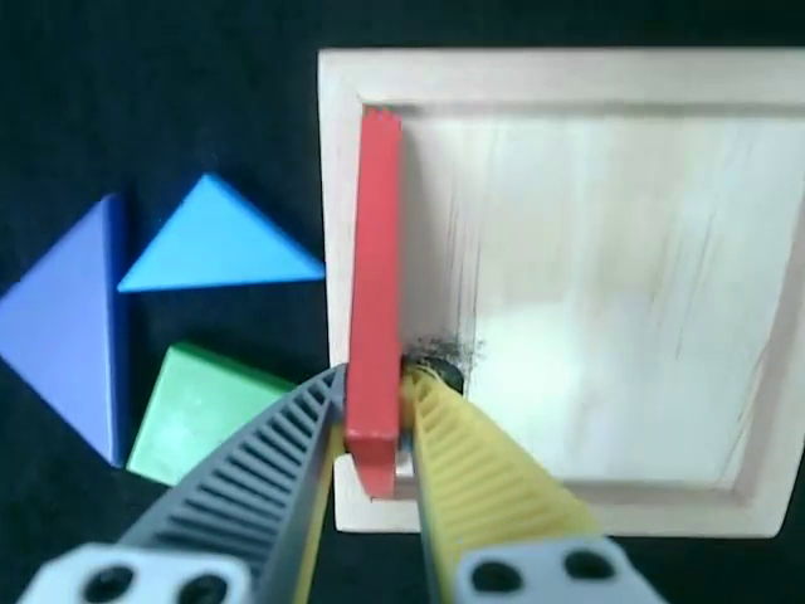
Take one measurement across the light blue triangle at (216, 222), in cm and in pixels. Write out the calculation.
Physical size ~ 2.4 cm
Endpoints: (214, 177), (221, 286)
Size in the image = sqrt((221 - 214)**2 + (286 - 177)**2) = 109 px
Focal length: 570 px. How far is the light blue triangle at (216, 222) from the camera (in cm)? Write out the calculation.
Depth = focal length * physical size / size in the image = 570 * 2.4 / 109 = 12.6 cm
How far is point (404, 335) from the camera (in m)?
0.137
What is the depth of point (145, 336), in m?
0.137
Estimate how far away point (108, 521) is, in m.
0.152
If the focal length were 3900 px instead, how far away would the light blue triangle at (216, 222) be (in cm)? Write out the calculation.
Depth = focal length * physical size / size in the image = 3900 * 2.4 / 109 = 85.9 cm
